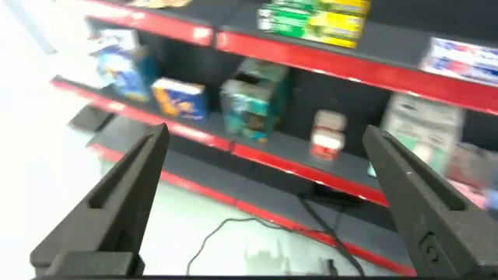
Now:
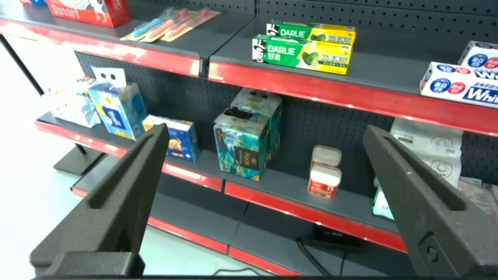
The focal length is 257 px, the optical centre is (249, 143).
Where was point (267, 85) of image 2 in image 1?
[273, 56]
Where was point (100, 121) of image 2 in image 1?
[111, 83]
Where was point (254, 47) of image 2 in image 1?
[261, 17]
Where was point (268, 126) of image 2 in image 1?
[275, 91]
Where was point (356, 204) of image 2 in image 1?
[356, 165]
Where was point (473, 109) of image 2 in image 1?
[472, 87]
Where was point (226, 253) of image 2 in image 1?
[234, 206]
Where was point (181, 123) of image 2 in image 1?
[193, 86]
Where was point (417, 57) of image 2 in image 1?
[427, 28]
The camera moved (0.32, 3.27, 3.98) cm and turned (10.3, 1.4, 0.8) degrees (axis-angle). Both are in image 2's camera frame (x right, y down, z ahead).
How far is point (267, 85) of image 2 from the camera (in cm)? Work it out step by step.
In image 1: (273, 56)
Lens distortion: small
Corrected for the turn = (273, 56) rotated by (-10.3, -1.4, -0.8) degrees = (265, 105)
Shift in y = 105 - 85 = 20 px
Pixels from centre = 105 - 143 = -38 px
Depth = (focal length · move down - pixels from centre · move ahead) / shift = (257 · 3.27 - (-38) · 3.98) / 20 = (840.39 - (-151.24)) / 20 = 991.63 / 20 = 49.6 cm
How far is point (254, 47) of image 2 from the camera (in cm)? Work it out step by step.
In image 1: (261, 17)
Lens distortion: small
Corrected for the turn = (261, 17) rotated by (-10.3, -1.4, -0.8) degrees = (253, 70)
Shift in y = 70 - 47 = 23 px
Pixels from centre = 70 - 143 = -73 px
Depth = (focal length · move down - pixels from centre · move ahead) / shift = (257 · 3.27 - (-73) · 3.98) / 23 = (840.39 - (-290.54)) / 23 = 1130.93 / 23 = 49.2 cm
